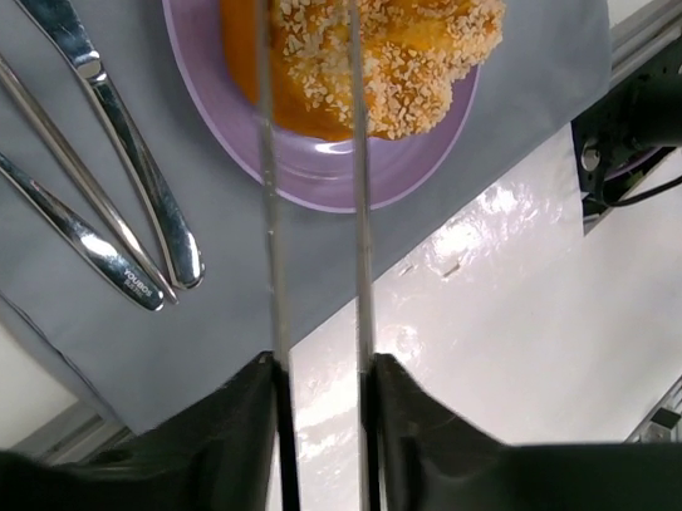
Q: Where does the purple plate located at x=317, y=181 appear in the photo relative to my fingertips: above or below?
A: above
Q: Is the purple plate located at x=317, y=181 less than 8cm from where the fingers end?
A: no
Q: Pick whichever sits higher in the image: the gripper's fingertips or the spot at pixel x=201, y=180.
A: the spot at pixel x=201, y=180
